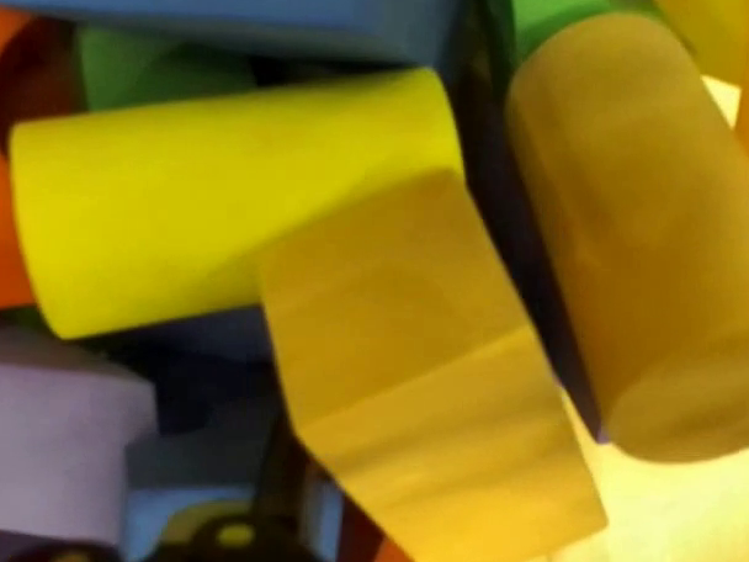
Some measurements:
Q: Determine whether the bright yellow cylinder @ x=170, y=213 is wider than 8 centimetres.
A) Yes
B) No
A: B
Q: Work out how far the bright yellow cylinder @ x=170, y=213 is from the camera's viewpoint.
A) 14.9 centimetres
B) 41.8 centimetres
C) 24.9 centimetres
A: A
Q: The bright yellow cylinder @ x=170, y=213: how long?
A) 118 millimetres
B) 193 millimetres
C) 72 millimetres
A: C
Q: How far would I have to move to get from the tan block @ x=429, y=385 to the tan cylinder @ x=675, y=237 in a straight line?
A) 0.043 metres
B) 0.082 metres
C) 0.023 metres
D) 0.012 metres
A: A
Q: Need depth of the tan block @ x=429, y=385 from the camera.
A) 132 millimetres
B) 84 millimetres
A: A
